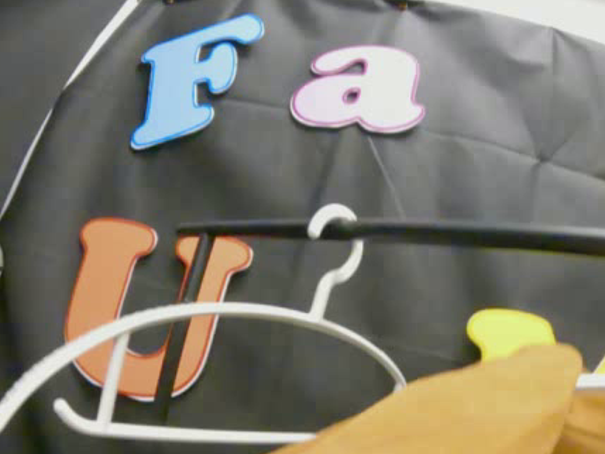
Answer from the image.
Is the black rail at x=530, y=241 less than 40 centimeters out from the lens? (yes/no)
yes

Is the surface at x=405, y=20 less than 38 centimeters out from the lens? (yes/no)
no

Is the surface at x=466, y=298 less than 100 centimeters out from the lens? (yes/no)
yes

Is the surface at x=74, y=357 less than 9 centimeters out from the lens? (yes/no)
no

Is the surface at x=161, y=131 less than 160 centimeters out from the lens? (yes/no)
yes

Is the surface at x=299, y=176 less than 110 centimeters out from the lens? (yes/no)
yes

